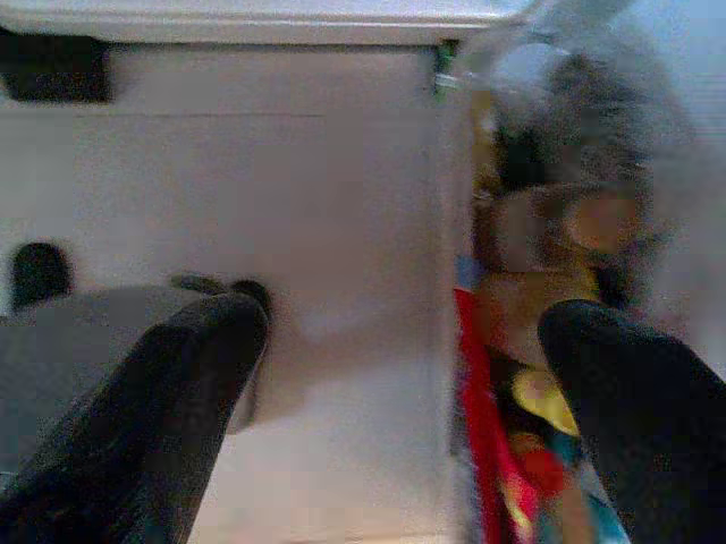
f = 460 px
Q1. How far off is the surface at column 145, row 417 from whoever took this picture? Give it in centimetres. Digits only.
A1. 6.1

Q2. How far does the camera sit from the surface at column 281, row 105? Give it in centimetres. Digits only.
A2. 61.5

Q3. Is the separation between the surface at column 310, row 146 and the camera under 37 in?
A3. yes

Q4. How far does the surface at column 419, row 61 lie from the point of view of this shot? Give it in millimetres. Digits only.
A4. 622

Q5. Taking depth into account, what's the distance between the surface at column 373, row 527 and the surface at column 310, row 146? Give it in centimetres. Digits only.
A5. 55.1

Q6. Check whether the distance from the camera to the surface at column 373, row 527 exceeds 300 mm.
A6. yes

